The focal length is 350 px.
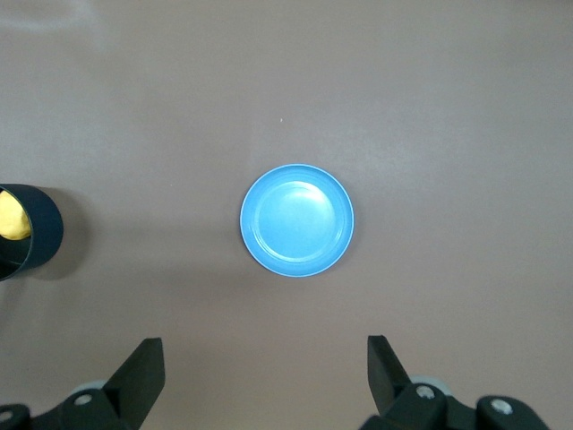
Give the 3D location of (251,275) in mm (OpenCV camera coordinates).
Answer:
(-69, 108, 635)

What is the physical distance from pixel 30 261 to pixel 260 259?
0.396 m

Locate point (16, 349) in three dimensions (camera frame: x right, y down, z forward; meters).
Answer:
(-0.528, 0.259, 0.666)

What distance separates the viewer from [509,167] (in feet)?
1.967

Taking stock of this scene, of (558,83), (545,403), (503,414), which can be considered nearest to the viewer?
(503,414)

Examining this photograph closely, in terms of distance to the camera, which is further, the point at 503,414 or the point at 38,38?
the point at 38,38

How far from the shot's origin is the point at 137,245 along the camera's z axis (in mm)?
639

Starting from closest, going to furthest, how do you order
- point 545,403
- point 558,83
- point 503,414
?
point 503,414
point 558,83
point 545,403

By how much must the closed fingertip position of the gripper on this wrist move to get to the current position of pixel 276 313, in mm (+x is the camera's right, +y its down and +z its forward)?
(-12, 118, 475)

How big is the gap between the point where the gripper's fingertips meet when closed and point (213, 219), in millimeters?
485

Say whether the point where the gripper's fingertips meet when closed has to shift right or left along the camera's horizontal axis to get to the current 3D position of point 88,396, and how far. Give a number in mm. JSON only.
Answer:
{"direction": "left", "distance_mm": 51}

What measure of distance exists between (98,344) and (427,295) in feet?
2.055

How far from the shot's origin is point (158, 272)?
0.642 metres

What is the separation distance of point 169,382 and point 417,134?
0.647 m

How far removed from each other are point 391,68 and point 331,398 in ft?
1.992

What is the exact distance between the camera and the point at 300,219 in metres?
0.615

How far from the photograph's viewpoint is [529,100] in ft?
1.930

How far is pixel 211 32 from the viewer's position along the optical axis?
60.1cm

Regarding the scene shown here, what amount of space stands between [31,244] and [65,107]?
249 mm

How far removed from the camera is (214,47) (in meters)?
0.602

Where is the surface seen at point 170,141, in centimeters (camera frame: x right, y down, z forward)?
(-21.2, -13.5, 62.0)

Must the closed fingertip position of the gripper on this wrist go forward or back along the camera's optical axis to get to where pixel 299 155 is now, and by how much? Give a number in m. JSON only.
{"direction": "forward", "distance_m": 0.449}

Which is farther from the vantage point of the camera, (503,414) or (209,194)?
(209,194)

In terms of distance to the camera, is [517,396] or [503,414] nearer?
[503,414]

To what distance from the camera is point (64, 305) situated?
655 mm

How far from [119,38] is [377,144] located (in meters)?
0.493

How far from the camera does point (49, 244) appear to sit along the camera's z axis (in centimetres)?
61.4
